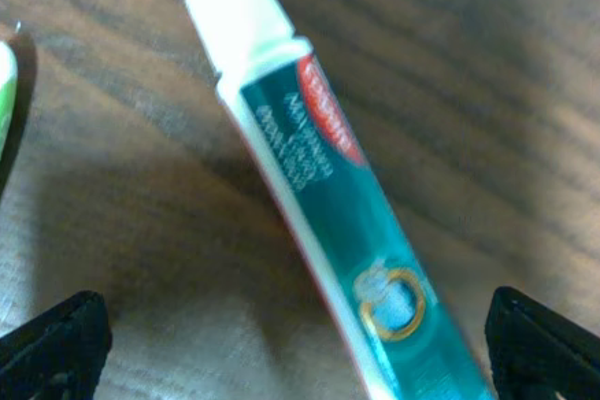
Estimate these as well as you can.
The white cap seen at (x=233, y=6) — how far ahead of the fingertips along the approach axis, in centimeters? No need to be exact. For the fingertips to be even with the white cap seen at (x=233, y=6), the arm must advance 2 cm.
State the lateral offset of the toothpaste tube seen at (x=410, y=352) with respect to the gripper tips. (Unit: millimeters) Taken left-right from the claw, the toothpaste tube seen at (x=410, y=352) is located 27 mm right.
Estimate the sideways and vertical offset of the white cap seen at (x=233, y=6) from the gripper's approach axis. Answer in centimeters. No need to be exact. Aligning the claw with the white cap seen at (x=233, y=6) in the gripper's frame takes 1 cm left and 6 cm up.
